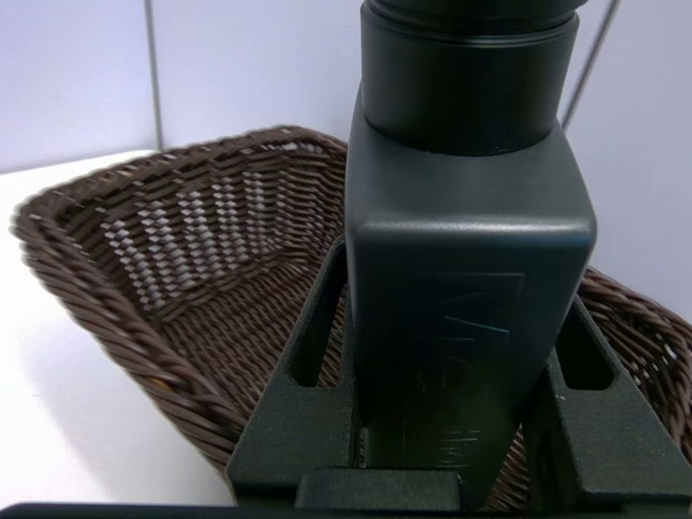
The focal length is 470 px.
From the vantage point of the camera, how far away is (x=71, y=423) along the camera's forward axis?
261 mm

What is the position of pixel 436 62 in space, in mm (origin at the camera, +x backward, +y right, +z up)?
(-64, 13, 27)

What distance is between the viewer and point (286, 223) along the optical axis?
383mm

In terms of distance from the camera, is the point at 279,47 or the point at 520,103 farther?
the point at 279,47

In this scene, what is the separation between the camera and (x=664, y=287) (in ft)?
0.76

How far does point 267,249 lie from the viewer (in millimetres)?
383

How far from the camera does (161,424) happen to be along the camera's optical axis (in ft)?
0.88

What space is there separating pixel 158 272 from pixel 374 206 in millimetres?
289

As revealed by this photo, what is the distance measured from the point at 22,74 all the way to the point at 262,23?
0.20 meters

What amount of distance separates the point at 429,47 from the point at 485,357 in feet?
0.17

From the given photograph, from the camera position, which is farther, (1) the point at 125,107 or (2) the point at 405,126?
(1) the point at 125,107

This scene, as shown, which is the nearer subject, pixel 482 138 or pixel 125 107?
pixel 482 138

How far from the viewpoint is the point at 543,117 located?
7.1 centimetres

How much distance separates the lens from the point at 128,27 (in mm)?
427

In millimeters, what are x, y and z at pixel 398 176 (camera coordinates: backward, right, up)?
(-70, 8, 12)

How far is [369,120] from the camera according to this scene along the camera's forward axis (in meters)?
0.08

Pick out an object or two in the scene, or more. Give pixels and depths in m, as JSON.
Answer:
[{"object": "brown basket", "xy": [163, 288], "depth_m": 0.329}]

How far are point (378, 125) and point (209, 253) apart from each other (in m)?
0.29
